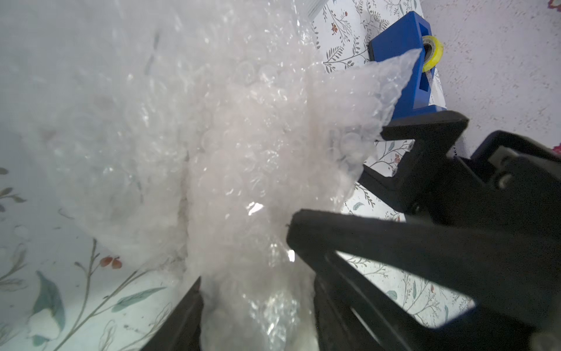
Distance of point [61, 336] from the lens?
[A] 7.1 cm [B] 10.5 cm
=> [B]
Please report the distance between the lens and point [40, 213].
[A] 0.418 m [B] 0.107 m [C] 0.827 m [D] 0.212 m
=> [B]
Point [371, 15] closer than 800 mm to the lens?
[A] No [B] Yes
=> [B]
